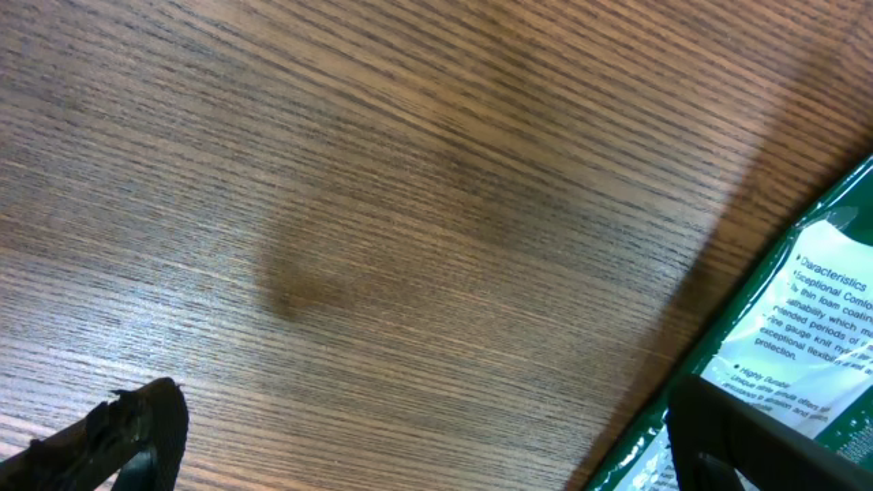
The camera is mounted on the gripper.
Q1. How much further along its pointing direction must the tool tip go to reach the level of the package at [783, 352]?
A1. Around 1.6 inches

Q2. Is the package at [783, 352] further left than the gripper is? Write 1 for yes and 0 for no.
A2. 0

